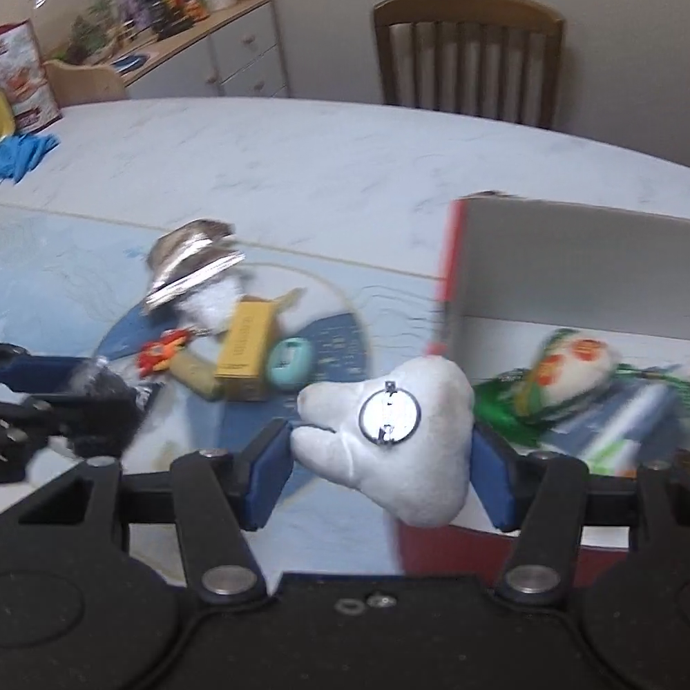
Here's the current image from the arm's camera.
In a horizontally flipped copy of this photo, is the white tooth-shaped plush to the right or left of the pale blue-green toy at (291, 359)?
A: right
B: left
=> B: left
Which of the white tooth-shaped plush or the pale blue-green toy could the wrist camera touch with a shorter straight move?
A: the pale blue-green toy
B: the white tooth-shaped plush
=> B: the white tooth-shaped plush
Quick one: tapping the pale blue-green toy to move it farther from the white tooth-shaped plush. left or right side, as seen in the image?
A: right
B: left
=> A: right
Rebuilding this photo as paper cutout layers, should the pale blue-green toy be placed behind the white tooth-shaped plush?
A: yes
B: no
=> A: yes
